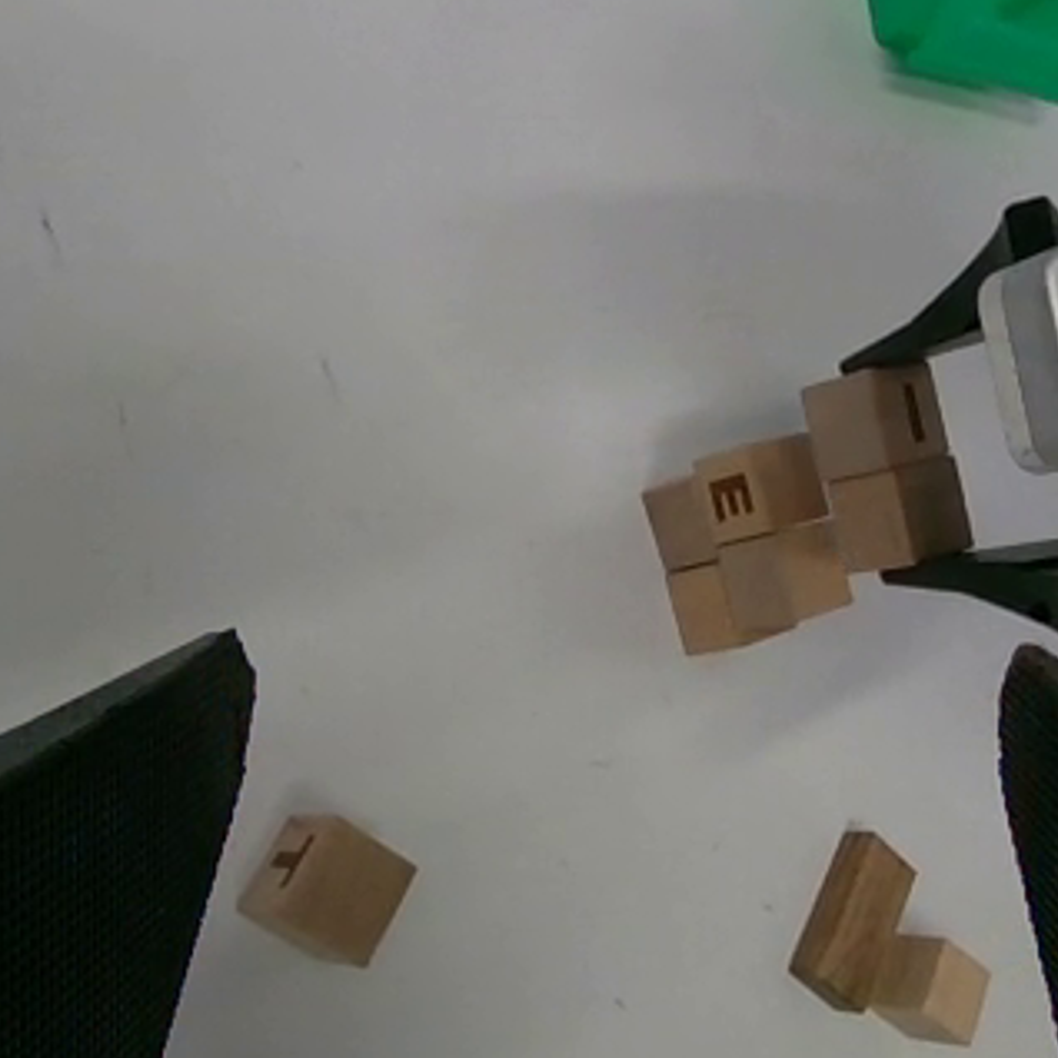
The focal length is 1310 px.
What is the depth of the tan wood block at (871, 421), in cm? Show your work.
Physical size ≈ 3.8 cm
Opposite edges: (813, 435), (936, 406)
Size in the image = √((936 - 813)² + (435 - 406)²) = 126 px
Depth = focal length × physical size / size in the image = 1310 × 3.8 / 126 = 39.5 cm
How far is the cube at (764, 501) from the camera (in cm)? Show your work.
Physical size ≈ 2.8 cm
Opposite edges: (749, 447), (773, 531)
Size in the image = √((773 - 749)² + (531 - 447)²) = 87 px
Depth = focal length × physical size / size in the image = 1310 × 2.8 / 87 = 42.2 cm
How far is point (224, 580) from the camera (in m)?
0.367
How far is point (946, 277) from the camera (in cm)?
60.7
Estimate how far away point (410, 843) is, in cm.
38.7
